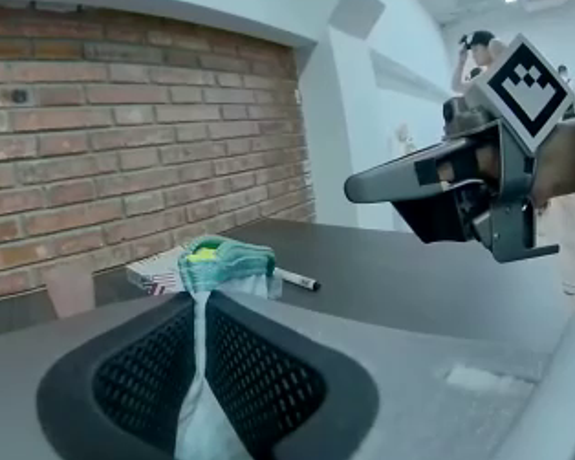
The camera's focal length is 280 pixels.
Going straight from the surface at (275, 160) to the surface at (123, 250) covers 25.2 inches.
The vector from the surface at (200, 109) to the surface at (10, 30) has a length of 22.0 inches.
The depth at the surface at (123, 250) is 24.5 inches.
The picture puts the surface at (398, 189) at a depth of 8.7 inches.
The surface at (79, 286) lies at a distance from the surface at (398, 189) of about 17.7 inches.
